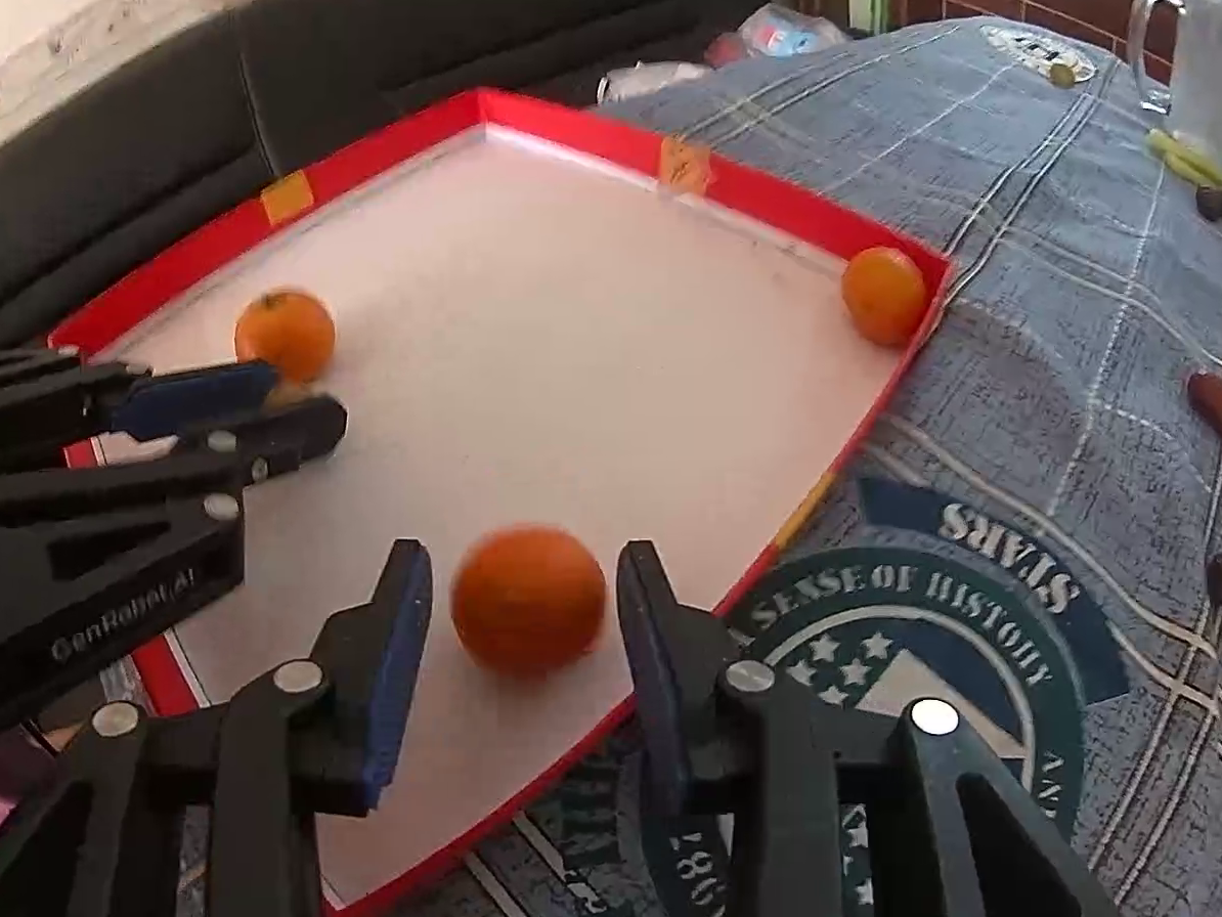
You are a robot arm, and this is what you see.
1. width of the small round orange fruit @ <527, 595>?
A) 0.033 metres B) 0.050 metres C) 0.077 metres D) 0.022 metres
A
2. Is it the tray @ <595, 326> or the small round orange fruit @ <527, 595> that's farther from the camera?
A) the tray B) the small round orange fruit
A
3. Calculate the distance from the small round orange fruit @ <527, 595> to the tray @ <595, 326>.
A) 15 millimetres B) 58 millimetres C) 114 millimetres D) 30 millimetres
C
